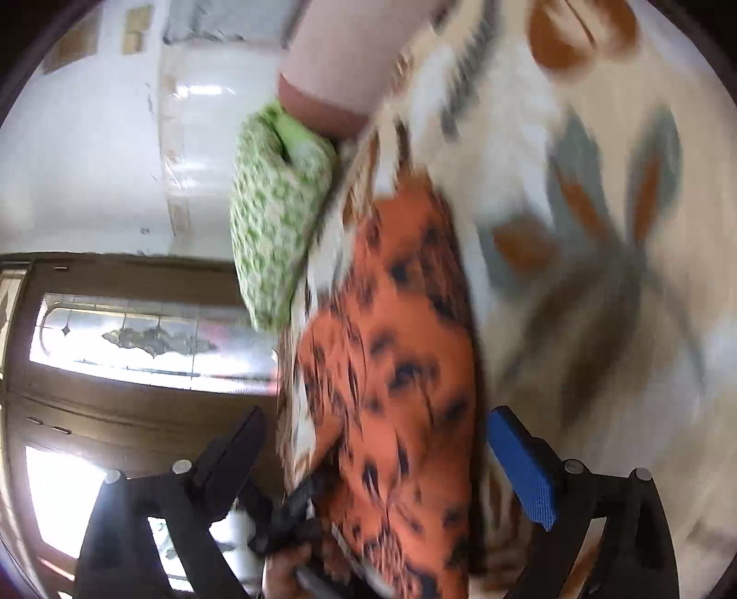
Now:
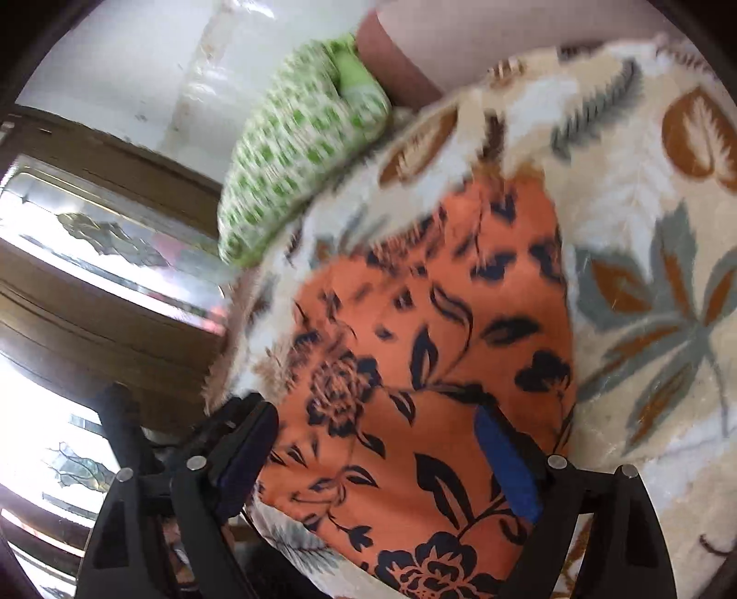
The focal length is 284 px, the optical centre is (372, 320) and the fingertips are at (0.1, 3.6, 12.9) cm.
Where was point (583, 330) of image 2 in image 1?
[498, 316]
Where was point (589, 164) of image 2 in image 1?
[474, 132]
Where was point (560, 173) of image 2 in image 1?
[453, 157]
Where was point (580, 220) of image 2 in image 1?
[477, 197]
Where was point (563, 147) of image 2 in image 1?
[451, 126]
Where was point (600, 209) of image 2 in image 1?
[492, 175]
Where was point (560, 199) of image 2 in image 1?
[457, 186]
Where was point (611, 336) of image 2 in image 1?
[528, 312]
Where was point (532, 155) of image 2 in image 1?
[430, 150]
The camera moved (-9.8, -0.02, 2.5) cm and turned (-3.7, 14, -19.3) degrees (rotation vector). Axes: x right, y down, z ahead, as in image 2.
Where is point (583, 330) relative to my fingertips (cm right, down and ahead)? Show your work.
In image 1: (498, 316)
Lens distortion: too large to triangulate
Depth by eye ~ 13.4 cm
Right of the camera ~ 12.5 cm
Down from the camera ~ 0.6 cm
From the fingertips = (right, down, depth) - fingertips = (12.5, 0.6, 13.4) - (0.1, 3.6, 12.9) = (12.4, -3.0, 0.5) cm
Between the fingers? no
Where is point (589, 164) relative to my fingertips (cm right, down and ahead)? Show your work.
In image 1: (474, 132)
Lens distortion: too large to triangulate
Depth by eye ~ 15.5 cm
Right of the camera ~ 17.9 cm
Down from the camera ~ -12.8 cm
From the fingertips = (right, down, depth) - fingertips = (17.9, -12.8, 15.5) - (0.1, 3.6, 12.9) = (17.8, -16.4, 2.6) cm
Between the fingers? no
